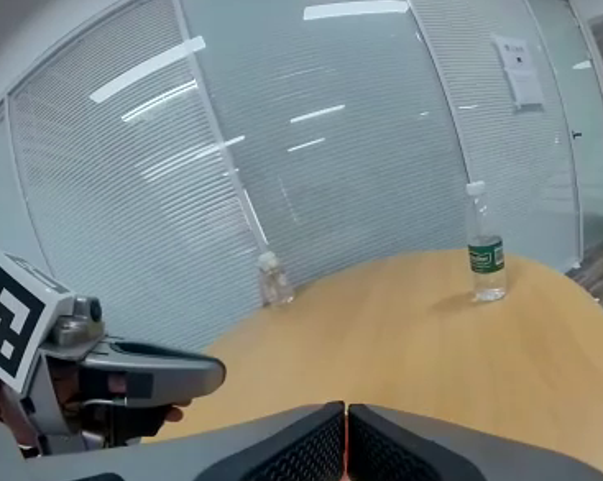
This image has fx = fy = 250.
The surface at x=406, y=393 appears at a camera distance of 27 cm.
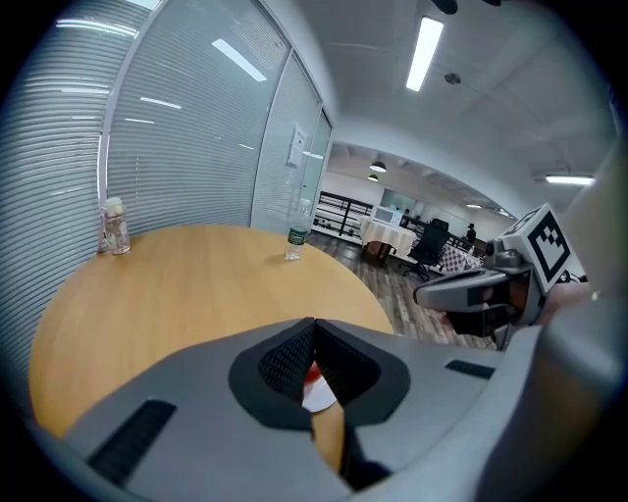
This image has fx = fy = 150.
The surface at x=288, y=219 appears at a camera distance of 215 cm.
